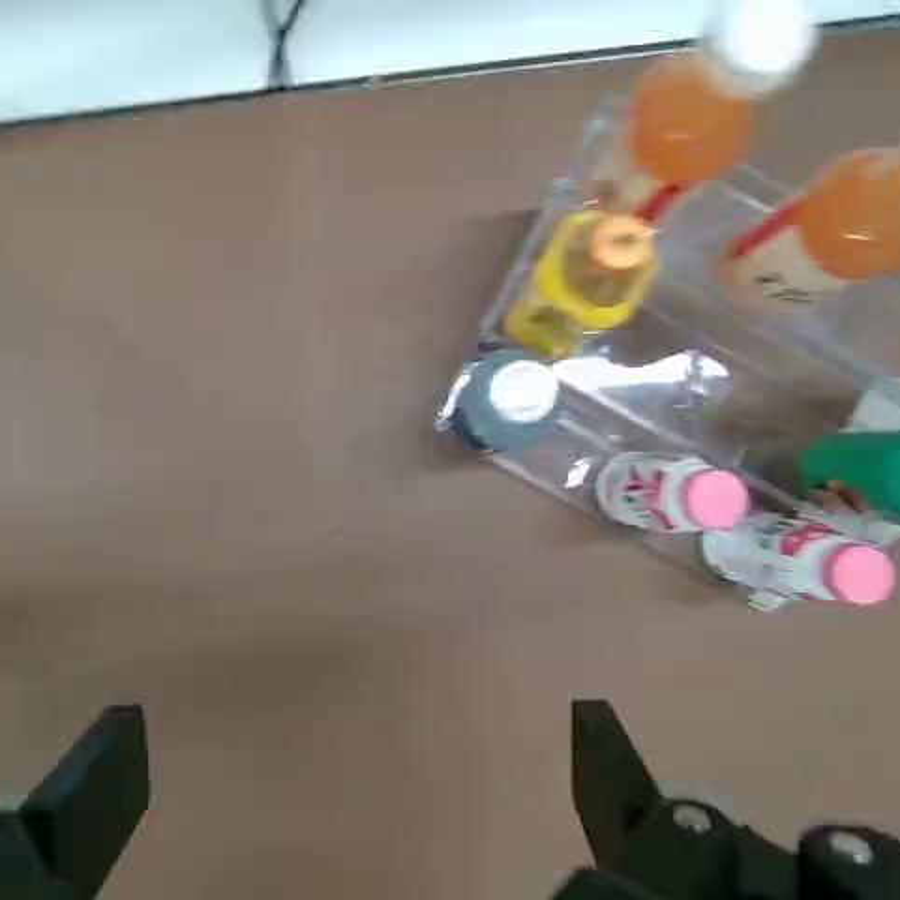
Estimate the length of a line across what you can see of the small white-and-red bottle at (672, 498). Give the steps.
True span ~ 5.7 cm
Edges: (672, 454), (672, 531)
Span in the image = 531 - 454 = 77 px
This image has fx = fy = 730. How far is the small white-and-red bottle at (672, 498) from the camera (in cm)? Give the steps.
Depth = focal length * true span / span in the image = 730 * 5.7 / 77 = 54.0 cm
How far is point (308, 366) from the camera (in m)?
0.68
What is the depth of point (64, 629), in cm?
68.0
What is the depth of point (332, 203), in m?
0.68
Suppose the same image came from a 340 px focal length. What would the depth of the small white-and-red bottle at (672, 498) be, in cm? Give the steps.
Depth = focal length * true span / span in the image = 340 * 5.7 / 77 = 25.2 cm
